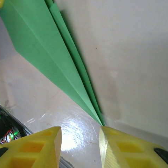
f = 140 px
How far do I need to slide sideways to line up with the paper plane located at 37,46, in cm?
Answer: 4.1 centimetres to the left
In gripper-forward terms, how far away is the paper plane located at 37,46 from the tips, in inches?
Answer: 2.5 inches
